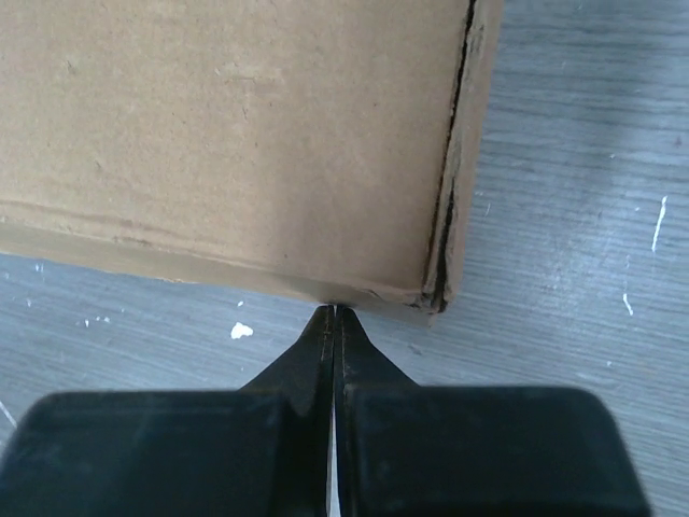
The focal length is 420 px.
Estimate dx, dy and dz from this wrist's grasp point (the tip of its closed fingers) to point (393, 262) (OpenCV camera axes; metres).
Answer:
(0.014, -0.018, -0.056)

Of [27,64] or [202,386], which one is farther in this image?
[202,386]

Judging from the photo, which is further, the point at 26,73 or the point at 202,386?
the point at 202,386

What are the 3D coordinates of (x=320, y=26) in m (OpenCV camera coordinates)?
(-0.004, -0.049, 0.088)

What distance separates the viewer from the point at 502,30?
0.121 metres

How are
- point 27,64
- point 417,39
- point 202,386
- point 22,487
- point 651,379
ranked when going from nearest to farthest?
point 22,487 → point 417,39 → point 27,64 → point 651,379 → point 202,386

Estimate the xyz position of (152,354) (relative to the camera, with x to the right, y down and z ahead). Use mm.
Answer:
(-87, 43, 197)

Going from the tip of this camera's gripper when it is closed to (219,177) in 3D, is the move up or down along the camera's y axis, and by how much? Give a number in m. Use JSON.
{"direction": "up", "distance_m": 0.038}

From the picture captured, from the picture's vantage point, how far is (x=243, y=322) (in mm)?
177

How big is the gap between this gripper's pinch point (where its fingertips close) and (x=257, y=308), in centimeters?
3.9

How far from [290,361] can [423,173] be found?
5.0 cm

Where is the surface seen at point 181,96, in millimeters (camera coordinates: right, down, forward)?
(-36, -39, 97)

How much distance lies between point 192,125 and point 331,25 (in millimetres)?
38

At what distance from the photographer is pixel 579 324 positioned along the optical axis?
0.463 ft

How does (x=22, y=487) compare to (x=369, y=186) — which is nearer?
(x=22, y=487)

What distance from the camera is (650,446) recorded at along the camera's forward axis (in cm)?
14.8

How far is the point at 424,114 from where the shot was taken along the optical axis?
0.284 feet

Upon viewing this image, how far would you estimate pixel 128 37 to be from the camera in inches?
3.84

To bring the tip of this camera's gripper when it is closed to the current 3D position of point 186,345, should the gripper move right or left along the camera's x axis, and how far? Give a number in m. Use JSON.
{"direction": "left", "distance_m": 0.066}

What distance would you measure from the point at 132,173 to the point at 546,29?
0.119 meters

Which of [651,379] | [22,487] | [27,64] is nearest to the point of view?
[22,487]

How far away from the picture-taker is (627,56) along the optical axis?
115mm

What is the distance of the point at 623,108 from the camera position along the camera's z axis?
119mm

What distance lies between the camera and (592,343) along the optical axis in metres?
0.142

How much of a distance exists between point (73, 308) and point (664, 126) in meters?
0.242

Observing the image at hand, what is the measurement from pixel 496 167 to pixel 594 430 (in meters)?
0.113

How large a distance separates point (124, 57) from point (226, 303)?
0.101 metres
